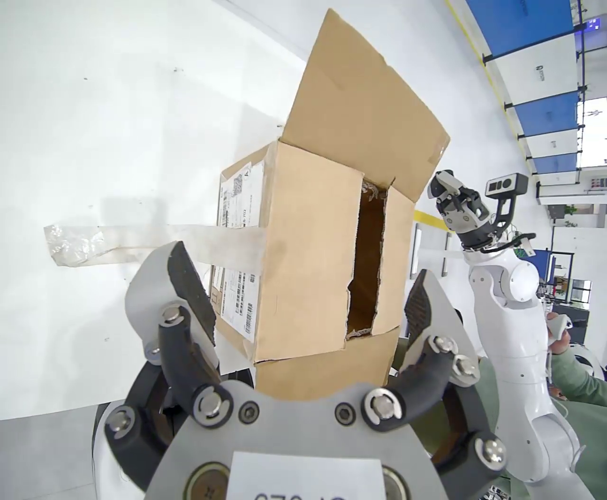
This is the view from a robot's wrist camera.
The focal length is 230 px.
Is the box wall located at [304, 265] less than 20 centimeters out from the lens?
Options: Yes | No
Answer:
No
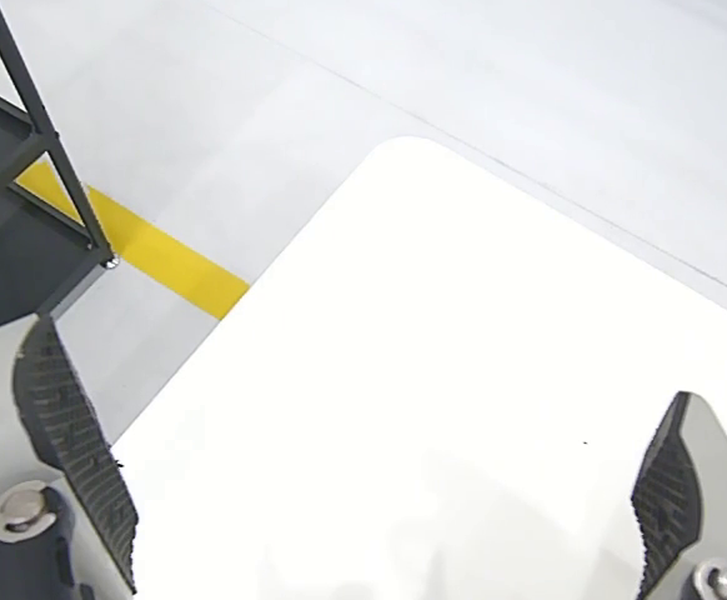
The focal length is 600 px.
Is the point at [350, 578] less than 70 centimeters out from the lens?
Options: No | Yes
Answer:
Yes
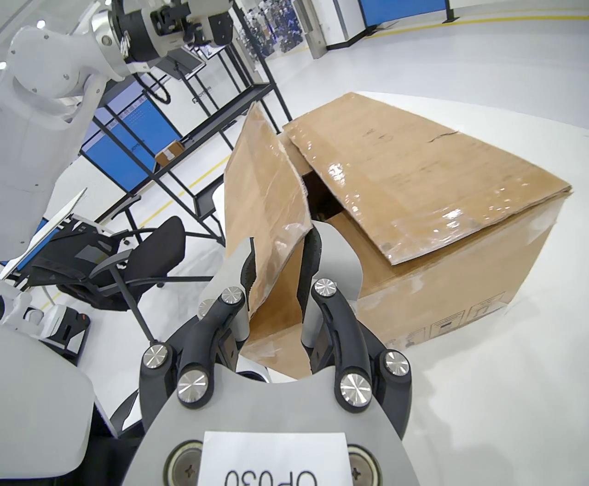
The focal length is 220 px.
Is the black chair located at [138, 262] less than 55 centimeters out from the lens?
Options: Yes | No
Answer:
No
